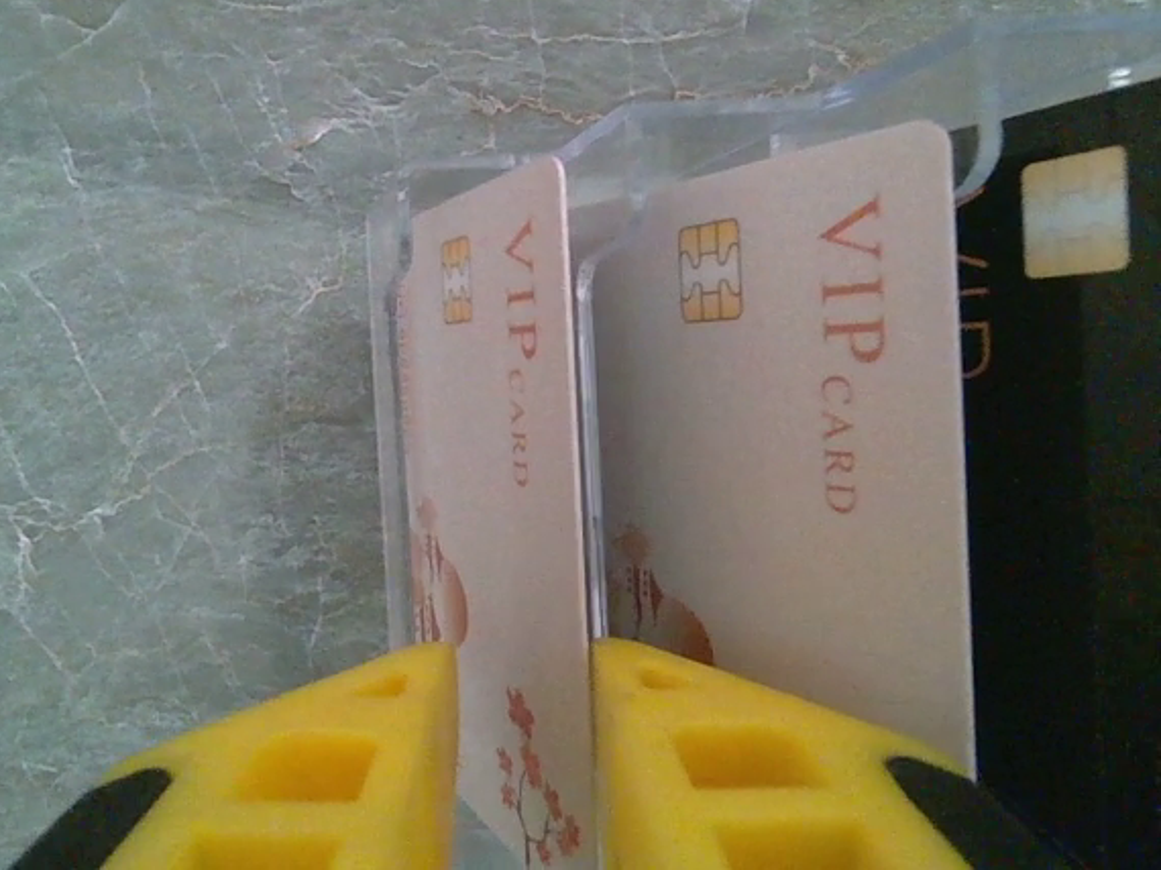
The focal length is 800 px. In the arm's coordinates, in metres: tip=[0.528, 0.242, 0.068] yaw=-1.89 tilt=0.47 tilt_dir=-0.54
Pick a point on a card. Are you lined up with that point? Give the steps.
Card: pixel (779, 351)
Where the gripper would land: (520, 673)
Offset right in the image ≈ 0.025 m
Offset up in the image ≈ 0.037 m
Image right, in the arm's axes = (cos(yaw), sin(yaw)) = (cos(-1.89), sin(-1.89)) = (-0.314, -0.949)
Image up, in the arm's axes = (-sin(yaw), cos(yaw)) = (0.949, -0.314)
Move = offset right × image right + offset up × image up = 0.025 × (-0.314, -0.949) + 0.037 × (0.949, -0.314) = (0.027, -0.035) m
New position = tip + move = (0.528, 0.242) + (0.027, -0.035) = (0.555, 0.207) m
Length of the move = √(0.027² + (-0.035)²) = 0.044 m
Lined up (within 0.02 m)? 0.044 ≥ 0.02, so no
